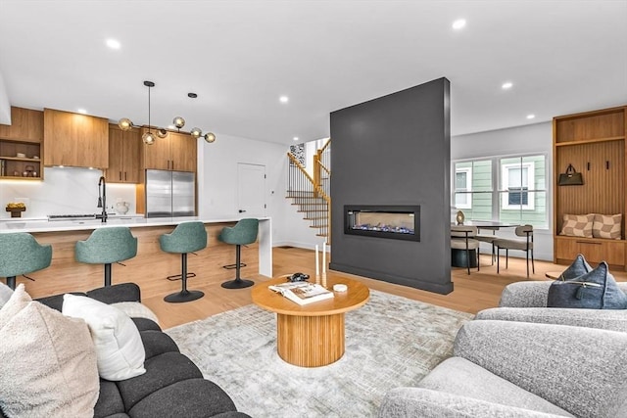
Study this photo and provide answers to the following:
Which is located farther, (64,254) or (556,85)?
(556,85)

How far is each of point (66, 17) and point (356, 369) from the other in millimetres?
3570

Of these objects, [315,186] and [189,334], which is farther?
[315,186]

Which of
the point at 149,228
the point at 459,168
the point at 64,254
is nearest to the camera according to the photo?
the point at 64,254

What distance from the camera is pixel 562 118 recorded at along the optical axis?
5.48 m

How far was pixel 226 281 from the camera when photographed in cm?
446

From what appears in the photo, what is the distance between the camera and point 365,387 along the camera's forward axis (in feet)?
6.29

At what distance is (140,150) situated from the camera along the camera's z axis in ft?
20.1

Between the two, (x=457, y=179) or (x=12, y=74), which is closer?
(x=12, y=74)

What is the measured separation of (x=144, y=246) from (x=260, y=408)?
279 cm

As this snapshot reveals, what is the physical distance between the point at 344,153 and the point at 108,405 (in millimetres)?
4415

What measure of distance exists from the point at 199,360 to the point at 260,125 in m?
4.84

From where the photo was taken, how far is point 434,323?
2910 mm

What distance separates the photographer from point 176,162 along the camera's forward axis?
21.1ft

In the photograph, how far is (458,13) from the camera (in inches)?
99.7

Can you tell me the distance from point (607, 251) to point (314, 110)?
5.27 meters

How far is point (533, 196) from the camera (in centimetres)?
610

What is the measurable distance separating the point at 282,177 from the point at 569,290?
7.15 metres

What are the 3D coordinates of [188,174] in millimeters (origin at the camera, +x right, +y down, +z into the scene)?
(-2652, -728, 6602)

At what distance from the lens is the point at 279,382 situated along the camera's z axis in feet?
6.48

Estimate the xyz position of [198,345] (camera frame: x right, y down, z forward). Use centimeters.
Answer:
(-92, 109, 249)

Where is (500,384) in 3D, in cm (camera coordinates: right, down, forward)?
(76, 72, 127)

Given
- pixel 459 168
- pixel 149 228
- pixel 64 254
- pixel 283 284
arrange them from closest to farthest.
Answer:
pixel 283 284
pixel 64 254
pixel 149 228
pixel 459 168
